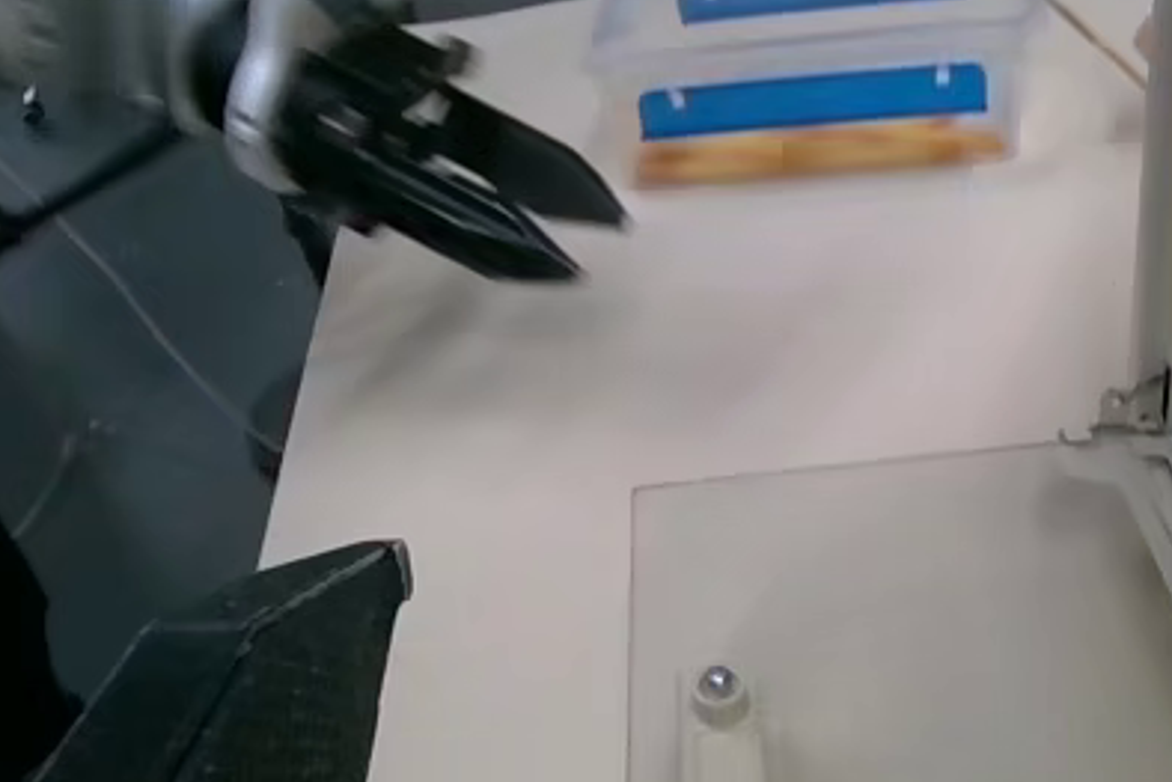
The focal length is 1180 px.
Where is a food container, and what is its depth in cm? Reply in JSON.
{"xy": [831, 57], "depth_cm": 48.5}
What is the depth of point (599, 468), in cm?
39.0
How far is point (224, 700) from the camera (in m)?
0.069
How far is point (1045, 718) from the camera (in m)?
0.286
